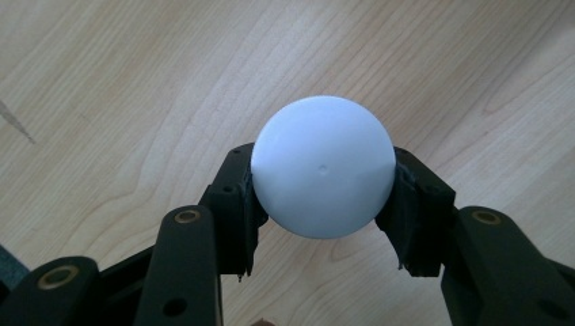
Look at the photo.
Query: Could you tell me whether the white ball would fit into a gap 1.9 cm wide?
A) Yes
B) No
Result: B
